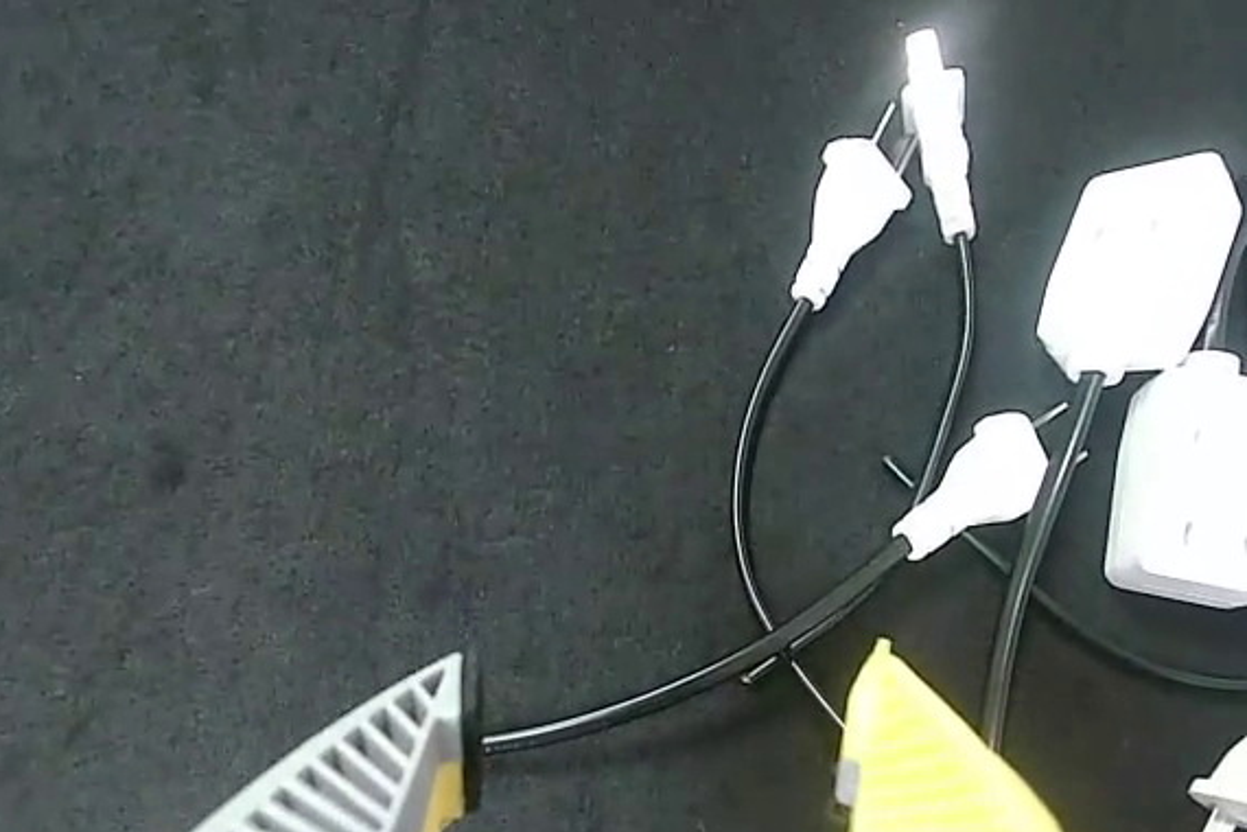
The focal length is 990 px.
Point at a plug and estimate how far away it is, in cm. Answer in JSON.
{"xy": [985, 469], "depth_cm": 21.8}
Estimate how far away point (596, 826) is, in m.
0.213
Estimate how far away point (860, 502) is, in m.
0.229
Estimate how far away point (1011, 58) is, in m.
0.256
